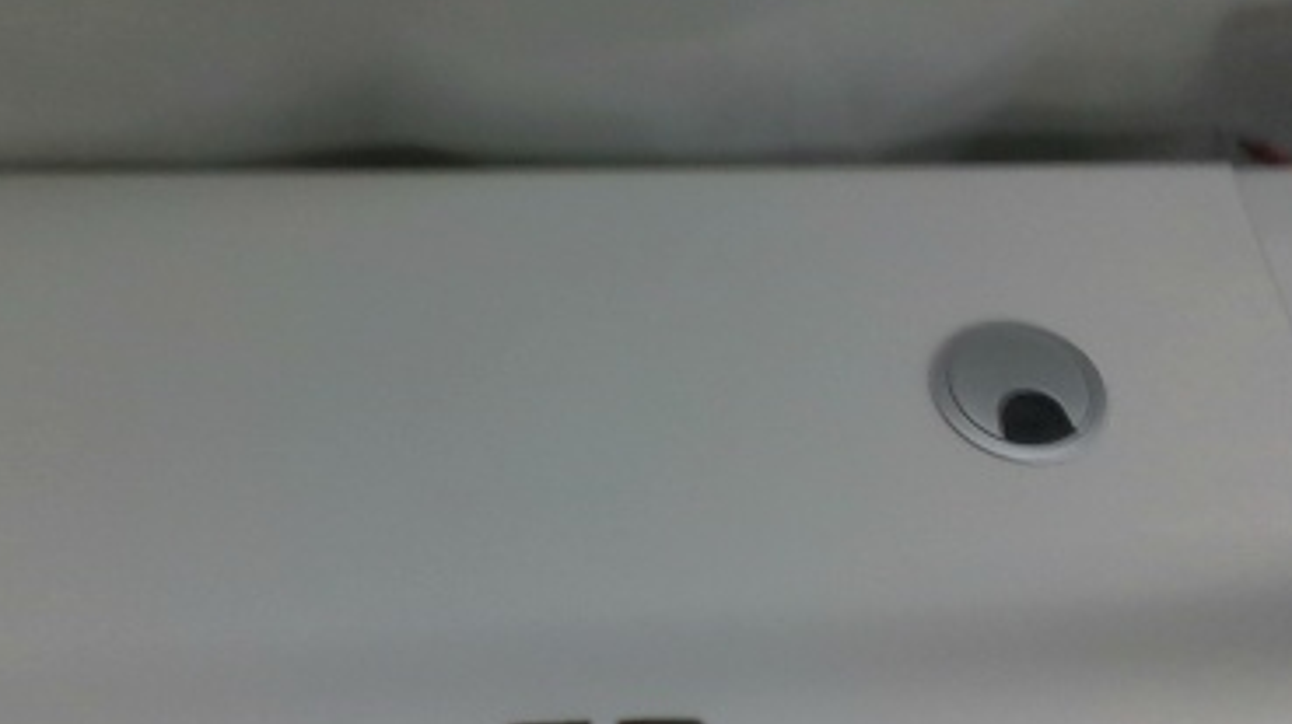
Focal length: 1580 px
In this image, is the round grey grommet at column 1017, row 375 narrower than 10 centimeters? yes
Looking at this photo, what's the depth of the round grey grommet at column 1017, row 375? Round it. 21 inches
